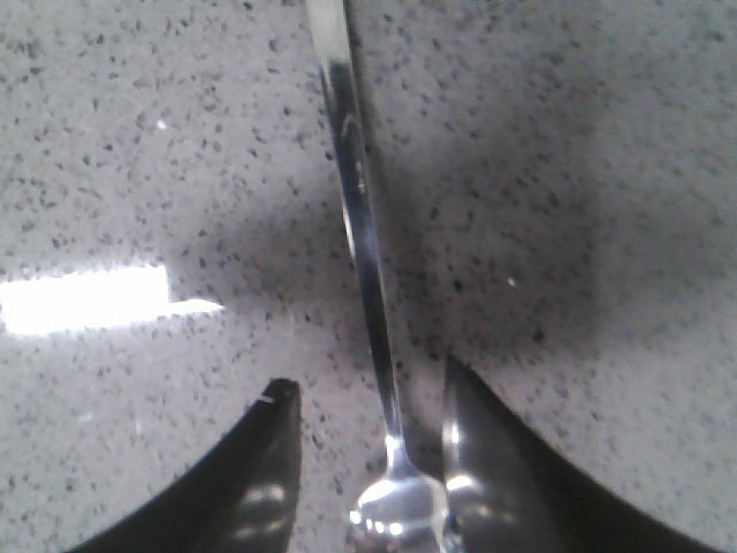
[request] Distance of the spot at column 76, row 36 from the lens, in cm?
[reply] 13.3
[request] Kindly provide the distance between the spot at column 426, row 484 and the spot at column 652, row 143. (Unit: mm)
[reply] 112
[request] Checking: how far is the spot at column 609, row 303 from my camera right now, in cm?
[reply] 15.6
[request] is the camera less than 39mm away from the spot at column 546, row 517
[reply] No
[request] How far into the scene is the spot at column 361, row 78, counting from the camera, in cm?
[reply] 13.9
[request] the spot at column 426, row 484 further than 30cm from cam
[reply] No
